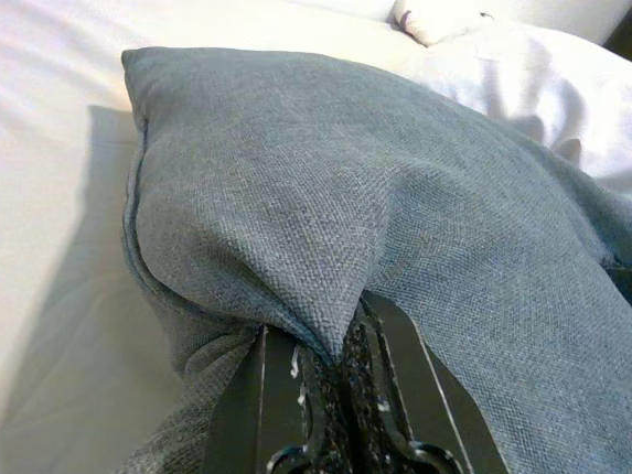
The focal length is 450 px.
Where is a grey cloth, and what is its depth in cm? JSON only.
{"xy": [299, 181], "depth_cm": 10.4}
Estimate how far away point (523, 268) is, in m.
0.125
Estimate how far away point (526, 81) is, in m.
0.464
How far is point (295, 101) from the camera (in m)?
0.164
